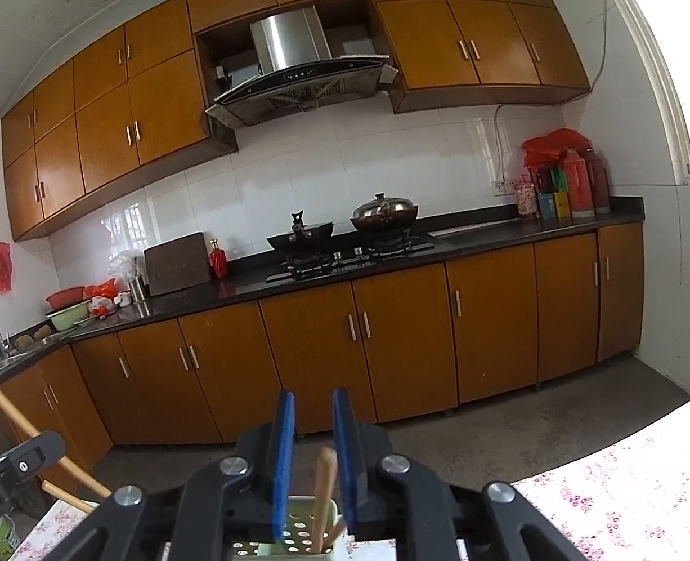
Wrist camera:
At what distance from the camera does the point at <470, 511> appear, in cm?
It's 6.3 centimeters away.
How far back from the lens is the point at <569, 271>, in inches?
50.3 inches, roughly.
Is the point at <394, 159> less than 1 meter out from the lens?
no
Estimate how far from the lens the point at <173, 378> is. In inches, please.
Its depth is about 54.4 inches.
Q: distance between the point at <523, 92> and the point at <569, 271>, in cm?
Best guess: 93.6 centimeters.
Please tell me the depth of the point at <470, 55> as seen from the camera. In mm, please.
1301 millimeters from the camera.
